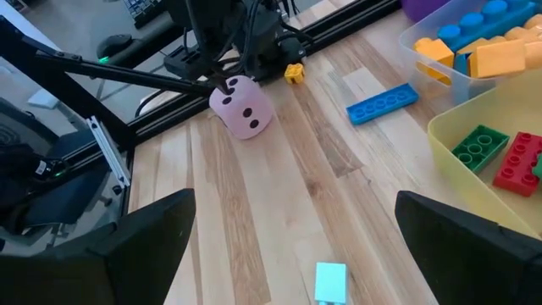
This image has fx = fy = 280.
To bring the green block at column 478, row 148 to the pink die, should the robot move it toward the left or the right side of the image?
(1) left (2) right
Answer: 1
To back the gripper away from the red block at column 514, row 179 along the image's horizontal axis, should it move left or right?
(1) right (2) left
Answer: 2
Would you say the small yellow block at column 497, row 58 or the blue block at column 400, row 97 is closer to the gripper's fingertips?
(1) the blue block (2) the small yellow block
Answer: 2
In the image, to move the small yellow block at column 497, row 58 to the green block at column 478, row 148, is the direction down or up?
(1) down (2) up
Answer: 1
Compared with the small yellow block at column 497, row 58, is the pink die closer to the camera or farther from it?
(1) closer (2) farther
Answer: 2
The red block at column 514, row 179 is fixed in place. Closer to the camera or farther from it: which way does the pink die have to go to reach it?
(1) closer (2) farther
Answer: 1
